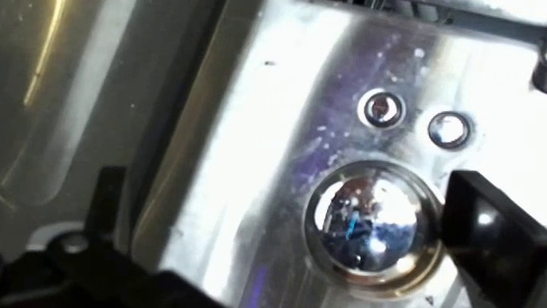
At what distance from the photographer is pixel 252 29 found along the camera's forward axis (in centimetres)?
21.2

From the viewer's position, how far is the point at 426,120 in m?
0.18

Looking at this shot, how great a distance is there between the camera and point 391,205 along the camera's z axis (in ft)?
0.58

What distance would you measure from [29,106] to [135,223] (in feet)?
0.20

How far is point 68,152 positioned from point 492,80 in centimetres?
14.1

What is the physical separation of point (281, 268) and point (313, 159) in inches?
1.45

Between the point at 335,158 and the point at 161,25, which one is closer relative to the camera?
the point at 335,158

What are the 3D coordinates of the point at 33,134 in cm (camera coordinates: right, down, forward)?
(-8.2, -0.7, 19.0)

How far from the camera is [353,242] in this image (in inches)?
7.08

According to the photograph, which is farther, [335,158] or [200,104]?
[200,104]

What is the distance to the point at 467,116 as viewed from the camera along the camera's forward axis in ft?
0.59

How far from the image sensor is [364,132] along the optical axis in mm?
190

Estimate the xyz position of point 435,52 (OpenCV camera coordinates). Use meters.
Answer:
(0.048, -0.031, 0.187)

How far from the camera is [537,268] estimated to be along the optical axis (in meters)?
0.13

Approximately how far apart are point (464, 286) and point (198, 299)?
0.10m

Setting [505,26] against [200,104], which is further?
[200,104]

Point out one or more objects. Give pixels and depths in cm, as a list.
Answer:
- silver toaster (503,129): 17.8 cm

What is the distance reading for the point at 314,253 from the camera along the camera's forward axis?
0.19 m
